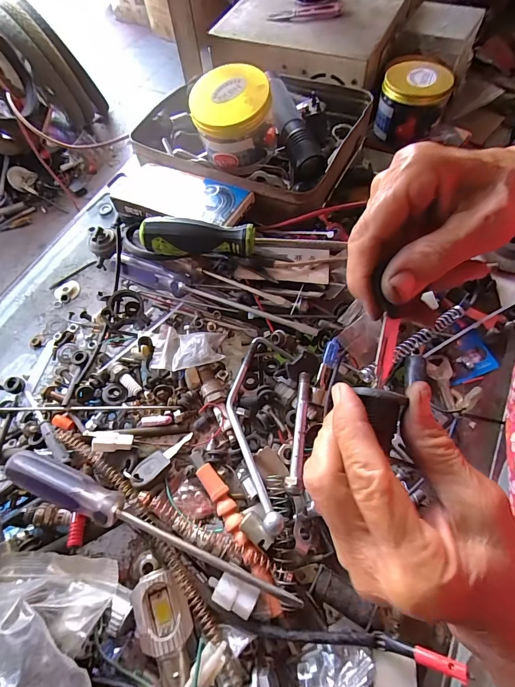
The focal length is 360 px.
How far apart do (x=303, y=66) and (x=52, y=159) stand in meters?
2.037

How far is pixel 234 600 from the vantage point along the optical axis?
0.787 ft

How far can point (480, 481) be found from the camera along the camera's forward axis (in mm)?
160

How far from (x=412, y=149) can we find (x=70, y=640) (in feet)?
1.107

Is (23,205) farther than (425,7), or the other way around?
(23,205)

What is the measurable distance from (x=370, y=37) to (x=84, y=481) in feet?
2.054

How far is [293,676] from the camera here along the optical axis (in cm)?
24.4

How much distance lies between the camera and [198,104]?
13.91 inches

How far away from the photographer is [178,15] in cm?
47.1

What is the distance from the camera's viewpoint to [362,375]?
0.317 metres

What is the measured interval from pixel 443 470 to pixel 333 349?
0.169 m

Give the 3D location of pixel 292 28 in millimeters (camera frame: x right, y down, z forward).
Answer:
(50, -445, 511)

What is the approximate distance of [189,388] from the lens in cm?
32.9

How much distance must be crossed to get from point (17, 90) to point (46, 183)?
0.526 metres

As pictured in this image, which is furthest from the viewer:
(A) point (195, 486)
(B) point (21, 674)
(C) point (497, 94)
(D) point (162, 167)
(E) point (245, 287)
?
(C) point (497, 94)

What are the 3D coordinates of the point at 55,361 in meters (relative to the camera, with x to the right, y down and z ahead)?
(-0.202, 0.018, 0.361)

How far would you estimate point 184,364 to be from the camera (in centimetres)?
32.3

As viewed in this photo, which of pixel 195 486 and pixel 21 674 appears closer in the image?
pixel 21 674

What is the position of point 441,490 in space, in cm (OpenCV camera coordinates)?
(8.3, 6.7, 16.4)

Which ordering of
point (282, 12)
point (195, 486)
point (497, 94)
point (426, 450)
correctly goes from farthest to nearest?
point (497, 94) > point (282, 12) > point (195, 486) > point (426, 450)

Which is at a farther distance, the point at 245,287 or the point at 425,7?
the point at 425,7

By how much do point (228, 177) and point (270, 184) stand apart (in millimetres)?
47

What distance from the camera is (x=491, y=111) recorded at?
0.676m
